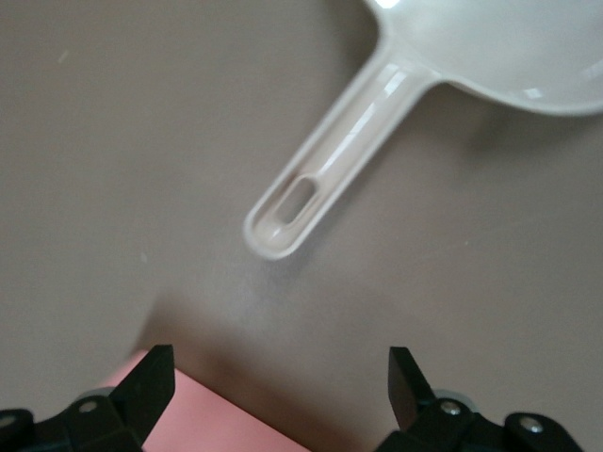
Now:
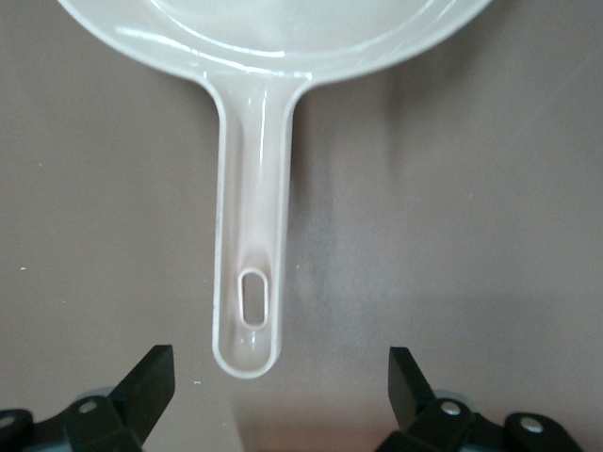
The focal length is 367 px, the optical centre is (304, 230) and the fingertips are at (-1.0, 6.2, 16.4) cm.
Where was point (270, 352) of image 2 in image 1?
[291, 245]
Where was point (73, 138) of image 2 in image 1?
out of view
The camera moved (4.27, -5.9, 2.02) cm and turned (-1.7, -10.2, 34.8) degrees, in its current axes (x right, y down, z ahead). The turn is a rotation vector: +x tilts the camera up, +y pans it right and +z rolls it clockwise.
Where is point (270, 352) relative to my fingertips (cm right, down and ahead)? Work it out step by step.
Match in image 1: (291, 245)
Lens distortion: small
With the camera's turn undone = (291, 245) rotated by (1.7, 10.2, -34.8) degrees = (361, 220)
Shift in y = 220 − 352 = -132 px
Pixels from centre = 220 − 230 = -10 px
Depth = (focal length × move down − pixels from centre × move ahead) ÷ shift = (367 × (-5.9) − (-10) × 2.02) ÷ (-132) = (-2165.3 − (-20.2)) ÷ (-132) = -2145.1 ÷ (-132) = 16.3 cm
Right of the camera = (x − centre x) × depth ÷ focal length = (270 − 304) × 16.3 ÷ 367 = -1.5 cm
Down from the camera = (y − centre y) × depth ÷ focal length = (352 − 230) × 16.3 ÷ 367 = 5.4 cm
From the fingertips = (right, down, depth) − fingertips = (-1.5, 5.4, 16.3) − (-1.0, 6.2, 16.4) = (-0.5, -0.8, -0.1) cm
Between the fingers? yes
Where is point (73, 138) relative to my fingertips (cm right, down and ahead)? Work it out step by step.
Match in image 1: out of view, so can't triangulate
Depth by eye ≈ 23.8 cm
Right of the camera ≈ -15.2 cm
Down from the camera ≈ -6.0 cm
From the fingertips = (right, down, depth) − fingertips = (-15.2, -6.0, 23.8) − (-1.0, 6.2, 16.4) = (-14.2, -12.2, 7.4) cm
Between the fingers? no
